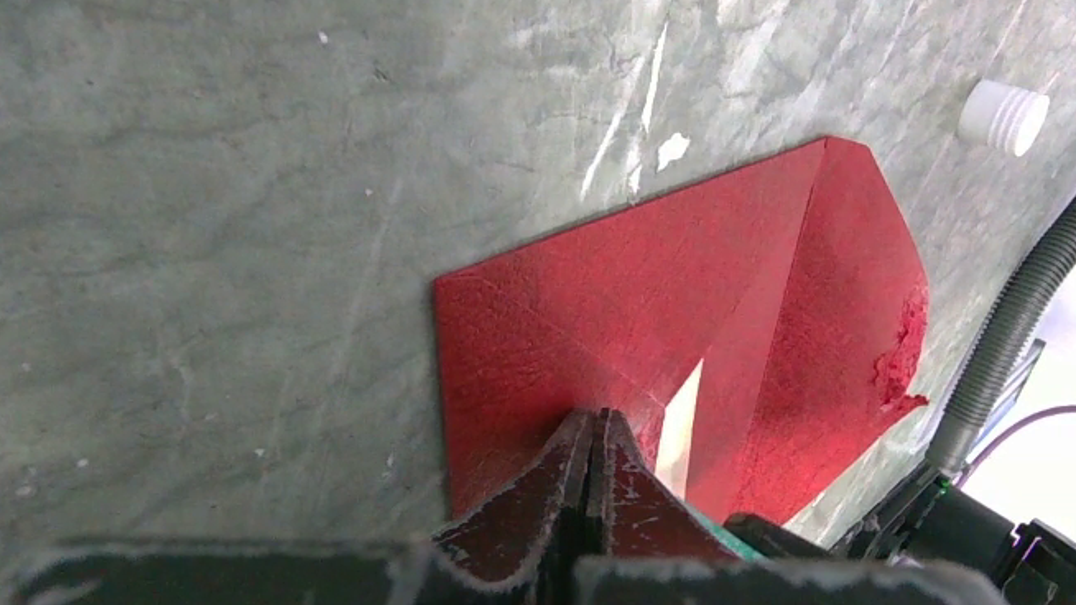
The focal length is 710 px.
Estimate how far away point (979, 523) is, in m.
0.479
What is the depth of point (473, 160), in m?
0.101
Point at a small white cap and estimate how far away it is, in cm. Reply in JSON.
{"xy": [1007, 110], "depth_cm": 22.5}
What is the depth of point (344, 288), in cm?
9.6
